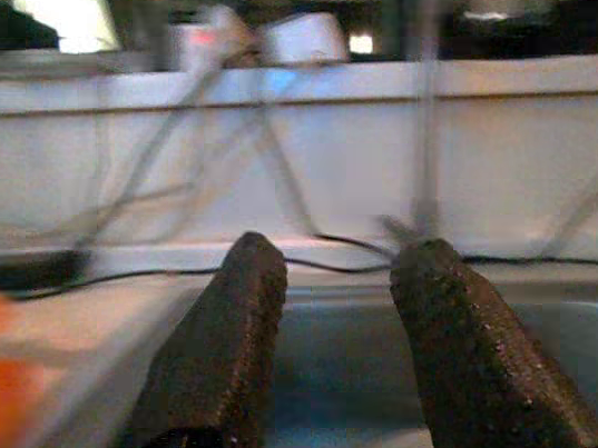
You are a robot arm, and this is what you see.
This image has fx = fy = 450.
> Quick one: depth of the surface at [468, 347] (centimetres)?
7 cm, roughly.
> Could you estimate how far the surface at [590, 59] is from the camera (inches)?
Looks like 18 in.
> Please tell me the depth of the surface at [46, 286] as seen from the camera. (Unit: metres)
I'd say 0.52 m.
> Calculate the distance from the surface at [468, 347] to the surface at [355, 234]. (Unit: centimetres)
Somewhere around 48 cm.
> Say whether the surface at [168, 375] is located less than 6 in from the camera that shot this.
Yes.
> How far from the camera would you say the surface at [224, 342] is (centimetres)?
Estimated at 7 cm.
